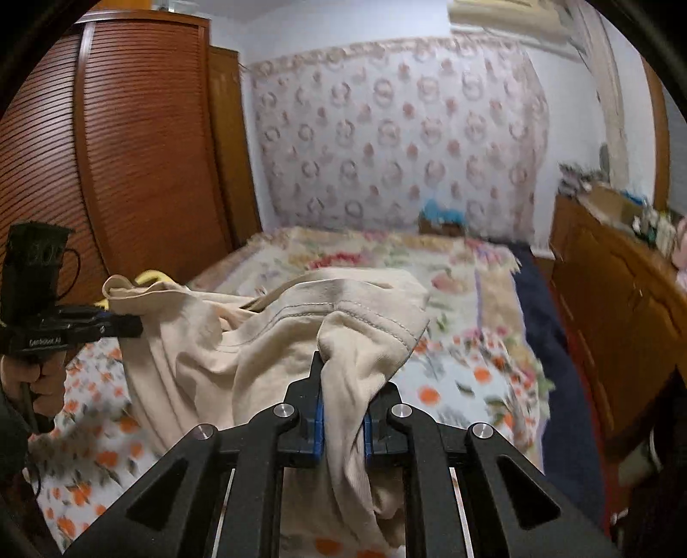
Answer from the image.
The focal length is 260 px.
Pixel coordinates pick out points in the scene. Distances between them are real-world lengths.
The direct distance between the spot at (135, 264) and the spot at (385, 142) works out to 1670 mm.
From where the picture was taken, the spot at (135, 264) is about 817 mm away.
The spot at (236, 283) has a depth from the camera of 1005 mm.
Seen from the camera, the spot at (385, 142) lies at a depth of 1640 mm.
Relative to the camera, the spot at (430, 185) sits at a depth of 1696 mm.
